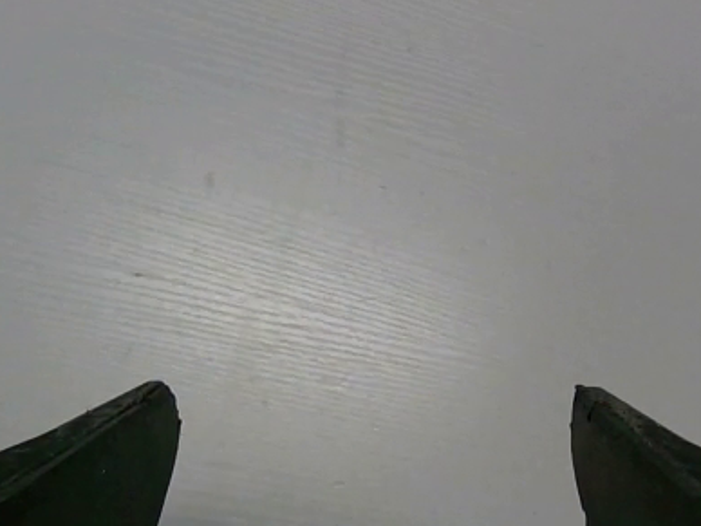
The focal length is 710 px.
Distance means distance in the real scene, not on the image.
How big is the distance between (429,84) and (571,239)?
0.105 metres

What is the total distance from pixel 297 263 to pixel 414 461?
10.3 centimetres

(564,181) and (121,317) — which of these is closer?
(121,317)

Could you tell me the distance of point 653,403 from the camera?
342 millimetres

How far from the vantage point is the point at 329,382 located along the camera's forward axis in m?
0.311

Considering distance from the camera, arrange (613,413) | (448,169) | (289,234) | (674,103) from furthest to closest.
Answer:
(674,103) → (448,169) → (289,234) → (613,413)

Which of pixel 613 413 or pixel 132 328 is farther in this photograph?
pixel 132 328

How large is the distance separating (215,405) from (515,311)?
146 millimetres

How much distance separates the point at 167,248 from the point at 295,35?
119 mm

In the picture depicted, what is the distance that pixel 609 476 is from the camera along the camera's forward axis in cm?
11.6

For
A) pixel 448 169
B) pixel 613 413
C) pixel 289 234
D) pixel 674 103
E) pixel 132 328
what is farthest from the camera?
pixel 674 103

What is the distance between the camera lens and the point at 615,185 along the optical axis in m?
0.366

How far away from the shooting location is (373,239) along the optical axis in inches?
13.03

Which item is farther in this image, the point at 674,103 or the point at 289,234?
the point at 674,103

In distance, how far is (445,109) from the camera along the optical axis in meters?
0.354

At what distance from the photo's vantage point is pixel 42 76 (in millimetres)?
316

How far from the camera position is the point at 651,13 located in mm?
396

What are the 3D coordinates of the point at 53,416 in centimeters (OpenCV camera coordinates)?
(-11.8, 6.1, 28.5)

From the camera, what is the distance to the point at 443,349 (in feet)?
1.069

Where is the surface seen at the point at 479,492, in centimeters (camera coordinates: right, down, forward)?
(5.9, 10.5, 31.4)

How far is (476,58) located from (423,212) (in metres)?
0.088

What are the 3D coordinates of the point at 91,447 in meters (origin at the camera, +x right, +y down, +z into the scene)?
(-0.040, 0.028, 0.109)

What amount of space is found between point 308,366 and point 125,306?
3.16 inches
